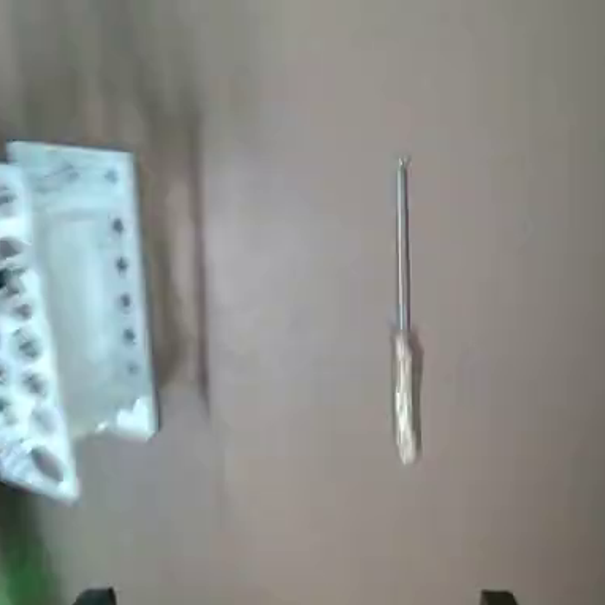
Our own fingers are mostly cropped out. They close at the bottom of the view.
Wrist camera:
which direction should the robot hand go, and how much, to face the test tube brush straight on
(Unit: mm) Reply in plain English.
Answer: Before approaching the test tube brush, the arm must first move 48 mm right and 62 mm up.
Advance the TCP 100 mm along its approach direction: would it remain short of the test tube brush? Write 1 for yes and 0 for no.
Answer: 1
